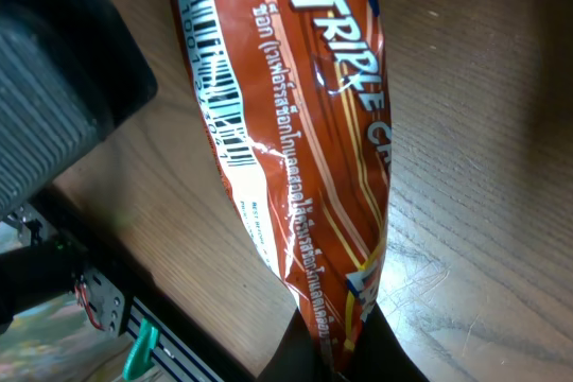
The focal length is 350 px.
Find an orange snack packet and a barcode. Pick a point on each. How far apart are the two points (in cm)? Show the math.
Orange snack packet: pixel (285, 54), depth ≈ 4.7 cm
Barcode: pixel (218, 86), depth ≈ 4.9 cm
Gap in the image plane ≈ 1.1 cm
Depth gap = 4.9 − 4.7 = 0.2 cm
Total distance = √(gap in the image plane² + depth gap²) = √(1.1² + 0.2²) = 1.1 cm
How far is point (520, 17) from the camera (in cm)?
17.3
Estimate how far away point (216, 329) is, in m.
0.330
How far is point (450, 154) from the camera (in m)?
0.202
